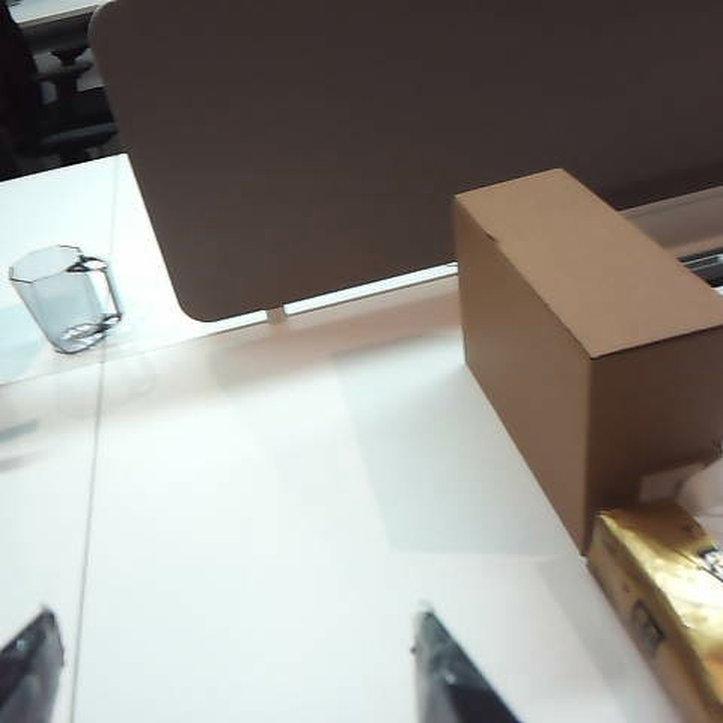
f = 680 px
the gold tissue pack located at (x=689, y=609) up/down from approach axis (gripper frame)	8.4 in down
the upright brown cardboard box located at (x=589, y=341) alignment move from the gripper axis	6.5 in to the right, 3.7 in down
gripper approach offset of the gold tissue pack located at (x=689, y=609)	7.6 in
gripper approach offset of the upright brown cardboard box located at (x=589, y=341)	10.8 in
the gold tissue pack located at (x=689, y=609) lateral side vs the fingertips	right
